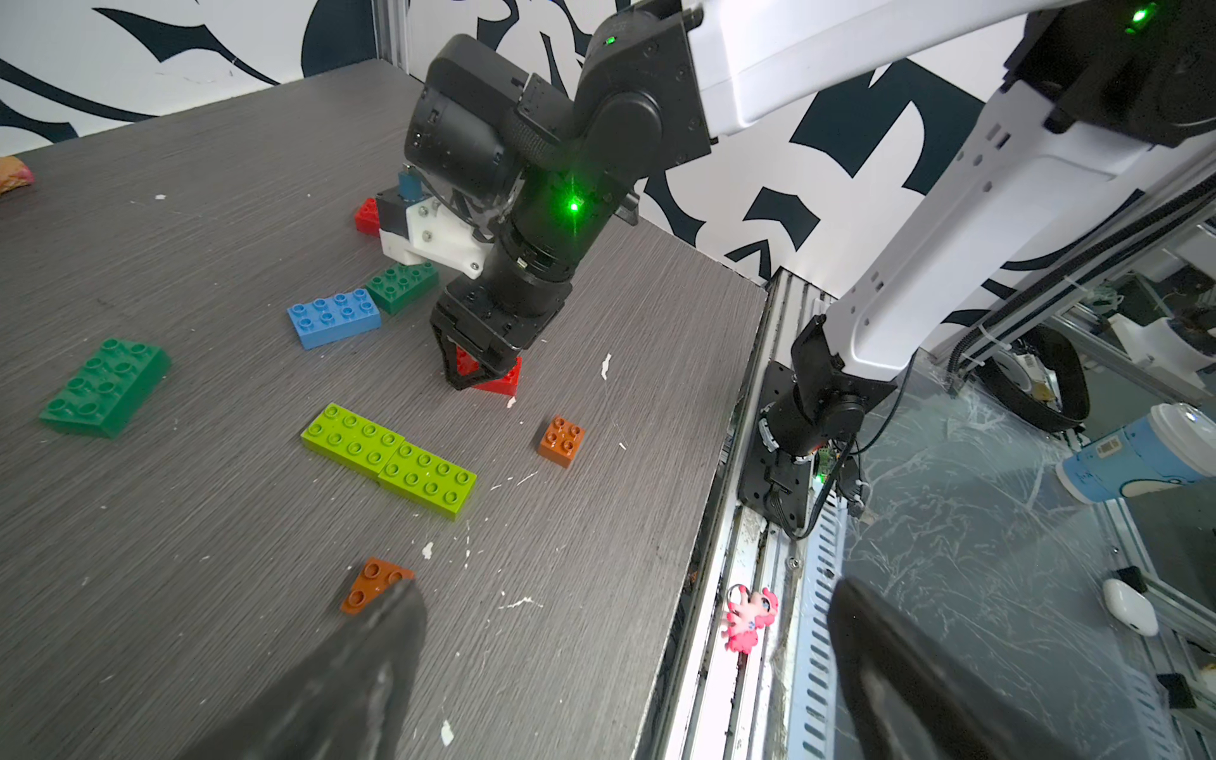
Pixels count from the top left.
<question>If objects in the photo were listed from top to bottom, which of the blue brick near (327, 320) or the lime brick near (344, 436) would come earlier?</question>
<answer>the blue brick</answer>
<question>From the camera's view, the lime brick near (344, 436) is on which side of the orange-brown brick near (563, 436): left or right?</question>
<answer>left</answer>
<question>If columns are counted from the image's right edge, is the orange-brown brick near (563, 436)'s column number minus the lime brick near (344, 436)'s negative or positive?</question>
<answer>negative</answer>
